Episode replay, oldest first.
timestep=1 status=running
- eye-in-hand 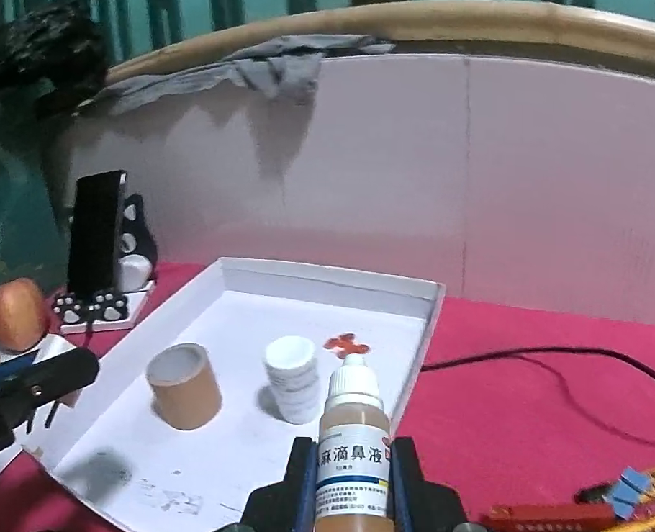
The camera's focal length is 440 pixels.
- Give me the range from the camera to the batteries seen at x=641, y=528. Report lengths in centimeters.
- It's about 17.8 centimeters away.
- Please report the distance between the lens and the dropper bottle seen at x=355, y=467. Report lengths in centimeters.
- The camera is 9.8 centimeters from the dropper bottle seen at x=355, y=467.
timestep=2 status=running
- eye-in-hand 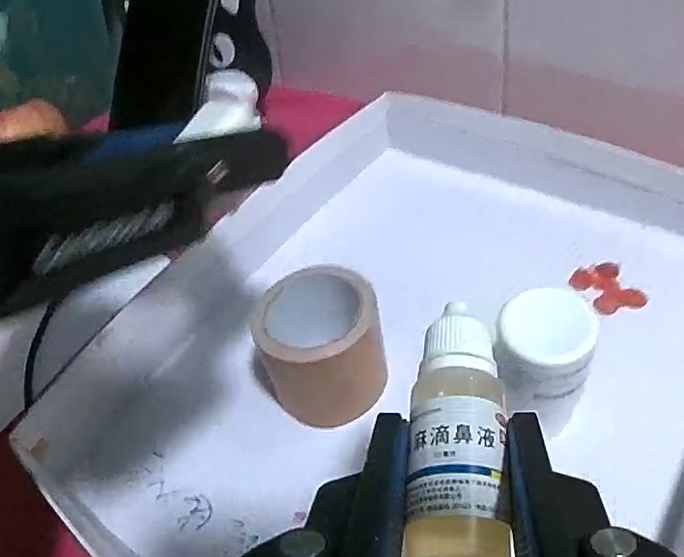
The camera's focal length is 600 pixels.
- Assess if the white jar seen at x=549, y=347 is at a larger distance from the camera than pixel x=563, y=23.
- Nope
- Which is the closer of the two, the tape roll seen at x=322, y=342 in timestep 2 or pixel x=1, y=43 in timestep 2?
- It's the tape roll seen at x=322, y=342 in timestep 2.
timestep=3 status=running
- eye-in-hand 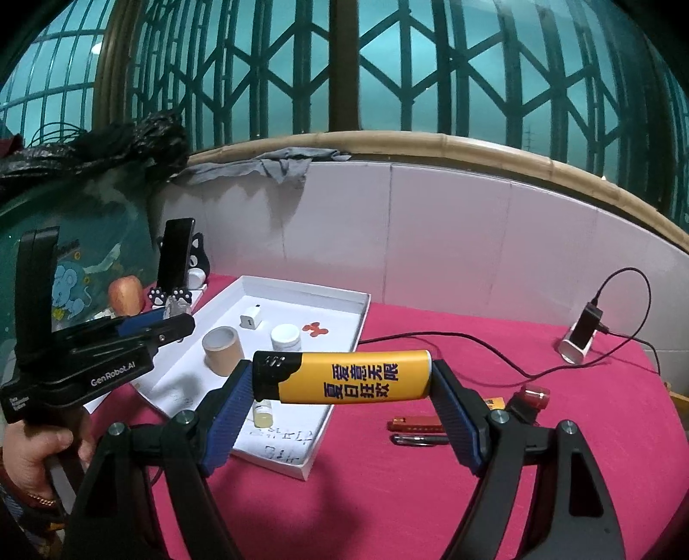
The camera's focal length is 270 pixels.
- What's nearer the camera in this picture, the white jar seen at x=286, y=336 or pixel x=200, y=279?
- The white jar seen at x=286, y=336 is closest.
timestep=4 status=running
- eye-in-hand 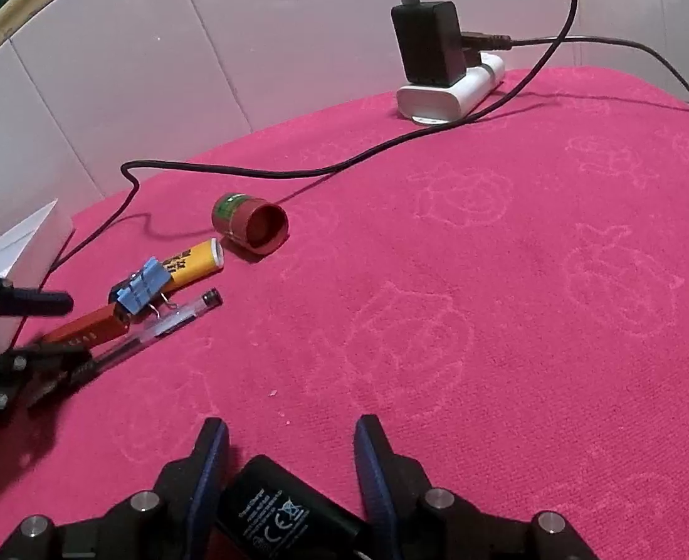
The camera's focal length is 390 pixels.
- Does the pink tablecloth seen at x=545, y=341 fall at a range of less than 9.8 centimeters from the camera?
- Nope
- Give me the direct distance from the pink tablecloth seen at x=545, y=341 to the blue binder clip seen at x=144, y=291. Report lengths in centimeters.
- Looks like 19.8 centimeters.
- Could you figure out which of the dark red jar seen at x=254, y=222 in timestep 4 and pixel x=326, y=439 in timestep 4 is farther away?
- The dark red jar seen at x=254, y=222 in timestep 4 is deeper.
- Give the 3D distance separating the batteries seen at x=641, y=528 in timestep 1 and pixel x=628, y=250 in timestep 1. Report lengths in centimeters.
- I'd say 27.4 centimeters.
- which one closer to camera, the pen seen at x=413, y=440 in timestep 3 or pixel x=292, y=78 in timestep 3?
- Pretty sure it's the pen seen at x=413, y=440 in timestep 3.
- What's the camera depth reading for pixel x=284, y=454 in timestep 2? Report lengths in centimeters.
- Somewhere near 24.6 centimeters.
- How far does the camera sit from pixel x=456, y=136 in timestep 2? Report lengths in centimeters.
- Depth: 35.5 centimeters.
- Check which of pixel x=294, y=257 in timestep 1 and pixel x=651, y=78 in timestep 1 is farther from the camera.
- The more distant is pixel x=294, y=257 in timestep 1.
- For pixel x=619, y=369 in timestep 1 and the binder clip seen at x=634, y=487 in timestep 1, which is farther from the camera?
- Probably pixel x=619, y=369 in timestep 1.
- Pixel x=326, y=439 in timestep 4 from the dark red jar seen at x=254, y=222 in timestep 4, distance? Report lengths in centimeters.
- Approximately 12.4 centimeters.
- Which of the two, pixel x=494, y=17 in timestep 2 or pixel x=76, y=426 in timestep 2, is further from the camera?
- Pixel x=494, y=17 in timestep 2.
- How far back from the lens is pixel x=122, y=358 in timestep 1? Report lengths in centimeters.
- Depth: 36.4 centimeters.
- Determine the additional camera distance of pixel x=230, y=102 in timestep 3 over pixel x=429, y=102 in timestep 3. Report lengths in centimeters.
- It's 9.9 centimeters deeper.
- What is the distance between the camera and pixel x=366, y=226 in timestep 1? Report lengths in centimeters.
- Around 46.3 centimeters.
